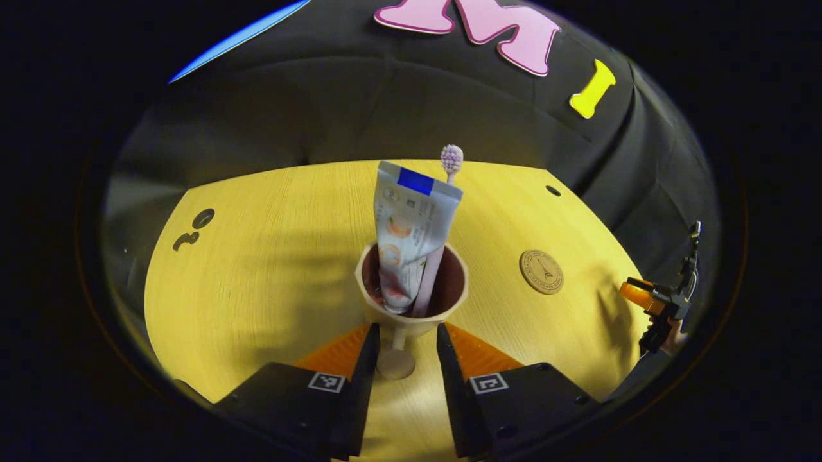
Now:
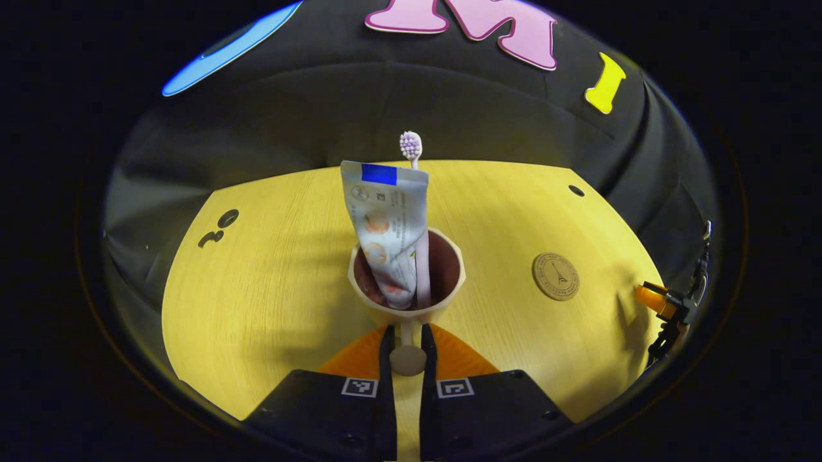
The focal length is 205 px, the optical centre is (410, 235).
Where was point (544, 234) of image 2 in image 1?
[527, 232]
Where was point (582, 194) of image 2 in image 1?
[558, 194]
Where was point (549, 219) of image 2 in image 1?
[530, 218]
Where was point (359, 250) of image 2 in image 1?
[373, 249]
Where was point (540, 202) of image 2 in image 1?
[520, 202]
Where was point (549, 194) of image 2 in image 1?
[528, 193]
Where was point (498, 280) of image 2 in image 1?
[489, 277]
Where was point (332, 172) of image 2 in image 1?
[313, 170]
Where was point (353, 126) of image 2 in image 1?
[339, 122]
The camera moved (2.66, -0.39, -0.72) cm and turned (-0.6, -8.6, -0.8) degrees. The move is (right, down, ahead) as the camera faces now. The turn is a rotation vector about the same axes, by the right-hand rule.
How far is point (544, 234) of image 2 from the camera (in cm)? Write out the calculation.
In image 1: (527, 232)
Lens distortion: too large to triangulate
Depth: about 29.6 cm
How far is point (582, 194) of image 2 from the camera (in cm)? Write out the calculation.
In image 1: (558, 194)
Lens distortion: too large to triangulate
Depth: about 41.5 cm
